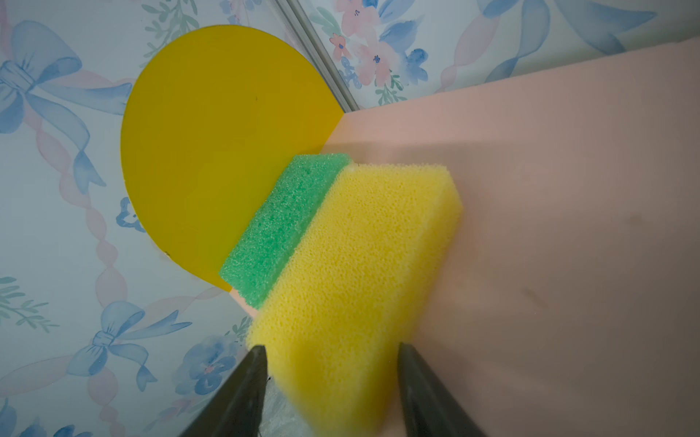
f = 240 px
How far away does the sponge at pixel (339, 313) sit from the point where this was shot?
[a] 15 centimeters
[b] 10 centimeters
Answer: [b] 10 centimeters
